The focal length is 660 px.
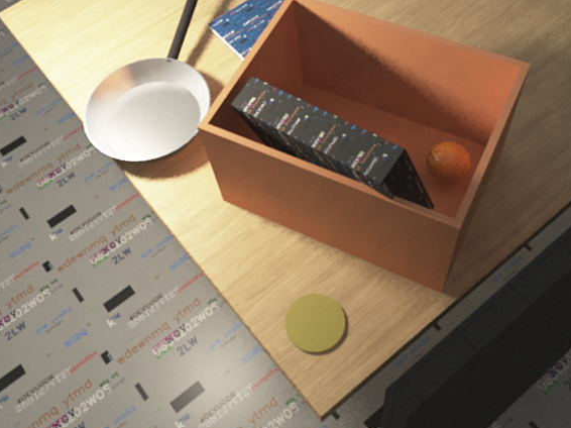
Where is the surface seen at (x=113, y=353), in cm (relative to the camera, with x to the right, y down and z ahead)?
(-48.8, 39.6, 188.7)

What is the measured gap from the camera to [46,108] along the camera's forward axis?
7.699 feet

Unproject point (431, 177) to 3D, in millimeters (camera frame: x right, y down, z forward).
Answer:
(252, -64, 1131)

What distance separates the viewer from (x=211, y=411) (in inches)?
70.26

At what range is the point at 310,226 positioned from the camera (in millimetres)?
1063

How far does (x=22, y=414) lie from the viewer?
6.002ft

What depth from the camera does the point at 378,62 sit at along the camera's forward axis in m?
1.098

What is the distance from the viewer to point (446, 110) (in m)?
1.120

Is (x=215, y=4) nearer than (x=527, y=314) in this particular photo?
No

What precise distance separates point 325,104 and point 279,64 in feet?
0.480

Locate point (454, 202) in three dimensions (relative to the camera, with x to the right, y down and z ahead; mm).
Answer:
(284, -20, 1103)

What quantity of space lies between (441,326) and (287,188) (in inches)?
39.85

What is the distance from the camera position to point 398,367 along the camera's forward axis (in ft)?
5.876

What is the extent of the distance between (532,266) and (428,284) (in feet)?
1.962

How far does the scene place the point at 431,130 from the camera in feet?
3.859

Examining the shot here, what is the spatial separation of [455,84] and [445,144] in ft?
0.327

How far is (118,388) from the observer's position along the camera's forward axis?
1.838 m

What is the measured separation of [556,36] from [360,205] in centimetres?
63.3

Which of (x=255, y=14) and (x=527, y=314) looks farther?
(x=255, y=14)

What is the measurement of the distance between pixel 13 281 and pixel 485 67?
62.95 inches
